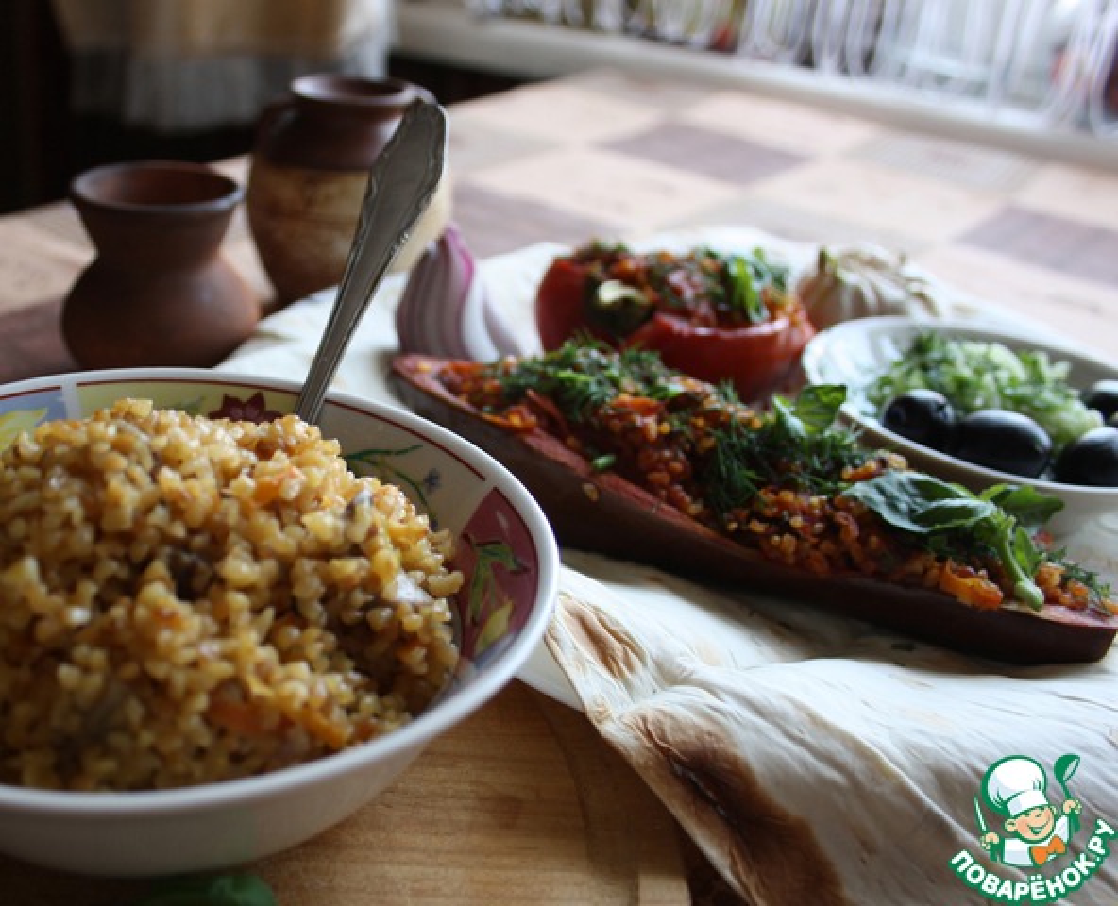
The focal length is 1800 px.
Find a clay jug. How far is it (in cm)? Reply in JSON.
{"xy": [325, 178], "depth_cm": 56.6}
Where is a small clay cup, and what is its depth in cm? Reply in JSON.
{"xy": [157, 268], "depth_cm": 50.7}
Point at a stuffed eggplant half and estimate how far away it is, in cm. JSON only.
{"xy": [767, 501], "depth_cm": 45.4}
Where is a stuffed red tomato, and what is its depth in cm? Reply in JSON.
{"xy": [680, 312], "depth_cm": 55.5}
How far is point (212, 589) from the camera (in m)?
0.337
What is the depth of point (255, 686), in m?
0.330
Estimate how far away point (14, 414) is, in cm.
38.8
